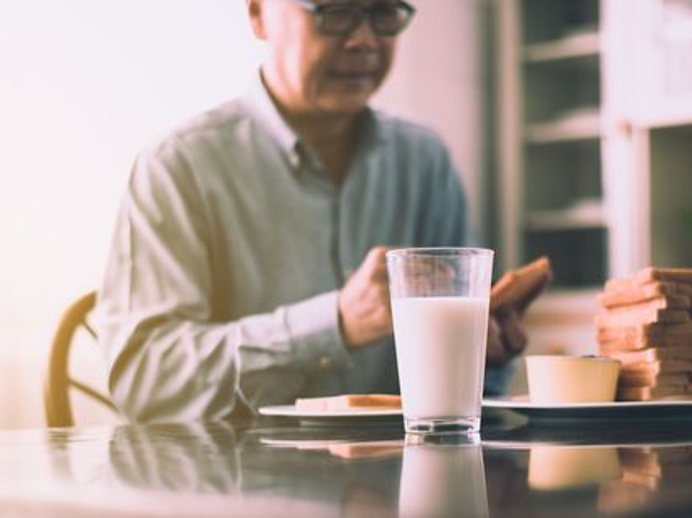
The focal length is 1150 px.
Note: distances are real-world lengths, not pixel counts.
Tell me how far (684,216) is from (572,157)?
0.61 metres

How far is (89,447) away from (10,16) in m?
1.80

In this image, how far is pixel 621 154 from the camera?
359 centimetres

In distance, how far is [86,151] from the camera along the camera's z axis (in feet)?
8.35

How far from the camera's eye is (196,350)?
5.34 feet

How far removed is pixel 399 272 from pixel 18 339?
1.81m

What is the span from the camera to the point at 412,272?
88 centimetres

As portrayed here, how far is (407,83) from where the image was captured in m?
3.80

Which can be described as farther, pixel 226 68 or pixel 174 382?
pixel 226 68

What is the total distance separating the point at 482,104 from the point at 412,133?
181 cm

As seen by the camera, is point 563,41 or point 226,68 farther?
point 563,41

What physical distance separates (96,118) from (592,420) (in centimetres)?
178

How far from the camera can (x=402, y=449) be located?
78cm

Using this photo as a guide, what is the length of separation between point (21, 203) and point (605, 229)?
2145mm

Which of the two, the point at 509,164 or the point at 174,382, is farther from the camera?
the point at 509,164

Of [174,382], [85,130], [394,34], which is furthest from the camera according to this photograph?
[85,130]

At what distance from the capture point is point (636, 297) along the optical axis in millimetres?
1117

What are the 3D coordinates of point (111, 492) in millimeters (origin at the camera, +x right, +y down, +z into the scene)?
(-113, 113, 557)

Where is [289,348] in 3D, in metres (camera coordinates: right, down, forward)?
(-0.08, 0.12, 1.55)

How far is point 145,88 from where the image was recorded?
2.66 metres

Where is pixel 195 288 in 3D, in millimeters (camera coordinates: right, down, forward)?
(-234, 47, 1790)

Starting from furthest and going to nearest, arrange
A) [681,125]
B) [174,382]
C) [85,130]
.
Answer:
[681,125] → [85,130] → [174,382]

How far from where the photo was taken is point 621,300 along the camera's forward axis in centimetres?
116
